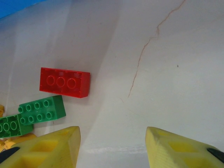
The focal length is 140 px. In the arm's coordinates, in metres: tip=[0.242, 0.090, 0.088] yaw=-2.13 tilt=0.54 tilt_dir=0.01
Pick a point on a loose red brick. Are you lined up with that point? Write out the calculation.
Loose red brick: pixel (64, 82)
Where the gripper would land: (132, 110)
Gap right in the image ~ -0.081 m
Gap up in the image ~ 0.034 m
Image right, in the arm's axes = (cos(yaw), sin(yaw)) = (cos(-2.13), sin(-2.13)) = (-0.531, -0.848)
Image up, in the arm's axes = (-sin(yaw), cos(yaw)) = (0.848, -0.531)
Move = gap right * image right + gap up * image up = -0.081 * (-0.531, -0.848) + 0.034 * (0.848, -0.531) = (0.072, 0.051) m
New position = tip + move = (0.242, 0.090) + (0.072, 0.051) = (0.314, 0.141) m
Length of the move = sqrt(0.072**2 + 0.051**2) = 0.088 m
Lined up (within 0.02 m)? 0.088 >= 0.02, so no
